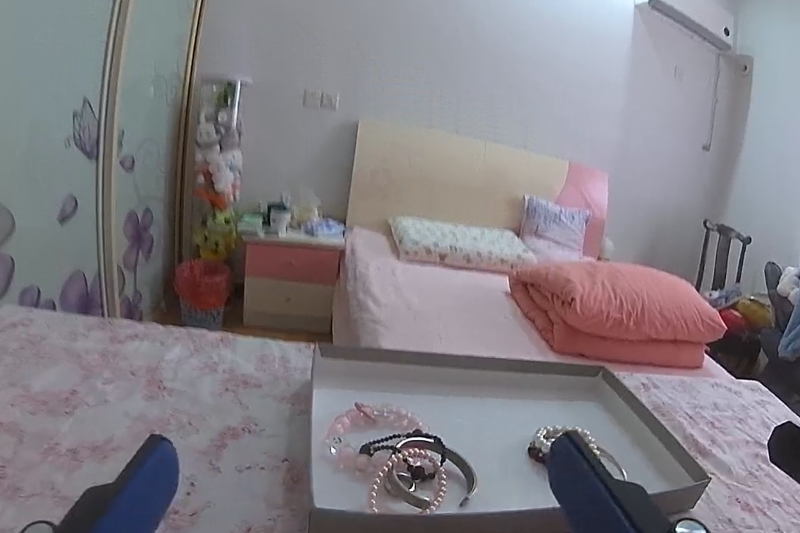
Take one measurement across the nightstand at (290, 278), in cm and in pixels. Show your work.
Physical span ≈ 46.2 cm
Endpoints: (285, 329), (295, 233)
Span in pixels = √((295 − 285)² + (329 − 233)²) = 97 px
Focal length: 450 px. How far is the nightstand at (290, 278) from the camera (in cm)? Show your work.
Distance from the camera = focal length × physical span / span in pixels = 450 × 46.2 / 97 = 214.3 cm
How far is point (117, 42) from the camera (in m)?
1.12
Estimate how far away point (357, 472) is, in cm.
30.8
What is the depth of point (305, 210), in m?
2.15
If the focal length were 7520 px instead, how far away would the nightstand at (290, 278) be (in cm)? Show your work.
Distance from the camera = focal length × physical span / span in pixels = 7520 × 46.2 / 97 = 3581.7 cm
